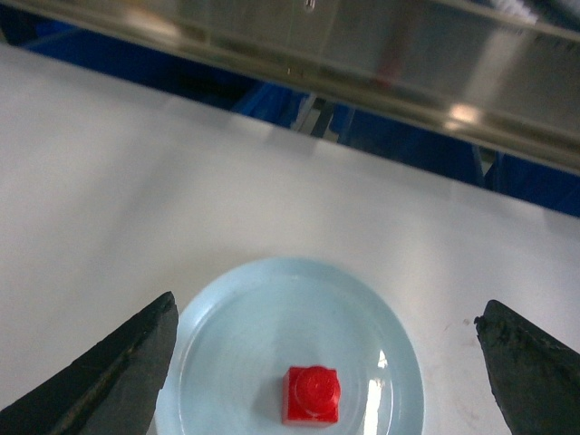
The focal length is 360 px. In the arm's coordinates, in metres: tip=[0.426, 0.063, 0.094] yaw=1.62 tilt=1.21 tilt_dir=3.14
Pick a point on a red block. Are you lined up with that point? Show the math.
Red block: at (312, 393)
Where the gripper would land if it went straight down: (273, 426)
Error right in the image ~ 0.016 m
Error up in the image ~ 0.007 m
Image right, in the arm's axes = (cos(yaw), sin(yaw)) = (cos(1.62), sin(1.62)) = (-0.049, 0.999)
Image up, in the arm's axes = (-sin(yaw), cos(yaw)) = (-0.999, -0.049)
Move = error right * image right + error up * image up = 0.016 * (-0.049, 0.999) + 0.007 * (-0.999, -0.049) = (-0.008, 0.016) m
New position = tip + move = (0.426, 0.063) + (-0.008, 0.016) = (0.418, 0.079) m
Distance to move = sqrt((-0.008)**2 + 0.016**2) = 0.018 m
Lined up (within 0.02 m)? 0.018 < 0.02, so yes
